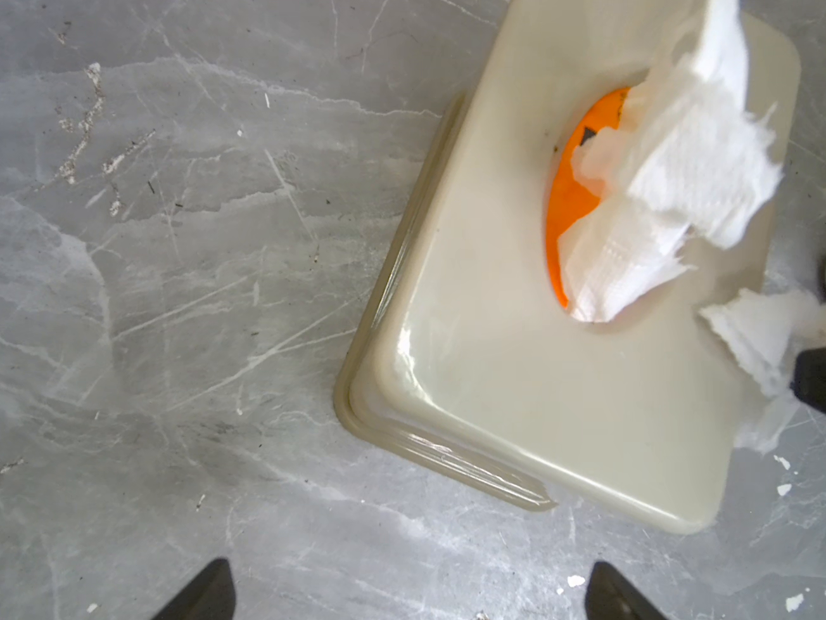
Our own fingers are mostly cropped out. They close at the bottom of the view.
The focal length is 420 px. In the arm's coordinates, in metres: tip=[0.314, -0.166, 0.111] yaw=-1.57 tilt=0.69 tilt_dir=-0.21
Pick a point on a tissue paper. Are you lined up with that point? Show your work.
Tissue paper: pixel (667, 187)
Spot straight below the gripper: (365, 508)
Error right in the image ≈ 0.059 m
Error up in the image ≈ 0.084 m
Image right, in the arm's axes = (cos(yaw), sin(yaw)) = (cos(-1.57), sin(-1.57)) = (0.001, -1.000)
Image up, in the arm's axes = (-sin(yaw), cos(yaw)) = (1.000, 0.001)
Move = error right × image right + error up × image up = 0.059 × (0.001, -1.000) + 0.084 × (1.000, 0.001) = (0.084, -0.059) m
Goal = tip + move = (0.314, -0.166) + (0.084, -0.059) = (0.398, -0.225) m
Length of the move = √(0.084² + (-0.059)²) = 0.103 m
Lined up (within 0.02 m)? 0.103 ≥ 0.02, so no
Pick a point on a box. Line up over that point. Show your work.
Box: pixel (548, 383)
Spot straight below the gripper: (365, 508)
Error right in the image ≈ 0.046 m
Error up in the image ≈ 0.045 m
Image right, in the arm's axes = (cos(yaw), sin(yaw)) = (cos(-1.57), sin(-1.57)) = (0.001, -1.000)
Image up, in the arm's axes = (-sin(yaw), cos(yaw)) = (1.000, 0.001)
Move = error right × image right + error up × image up = 0.046 × (0.001, -1.000) + 0.045 × (1.000, 0.001) = (0.045, -0.046) m
Goal = tip + move = (0.314, -0.166) + (0.045, -0.046) = (0.359, -0.212) m
Length of the move = √(0.045² + (-0.046)²) = 0.064 m
Lined up before the move (within 0.02 m)? 0.064 ≥ 0.02, so no
